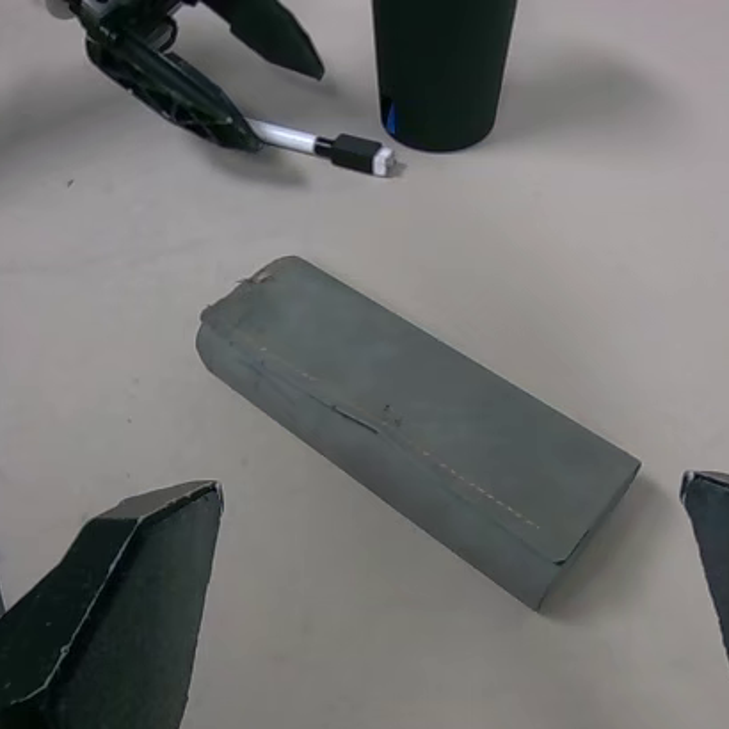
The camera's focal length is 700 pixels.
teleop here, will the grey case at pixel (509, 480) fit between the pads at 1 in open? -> Nope.
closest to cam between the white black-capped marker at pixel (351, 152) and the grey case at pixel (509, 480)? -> grey case
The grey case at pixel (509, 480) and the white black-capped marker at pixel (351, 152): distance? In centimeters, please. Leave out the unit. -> 19.6
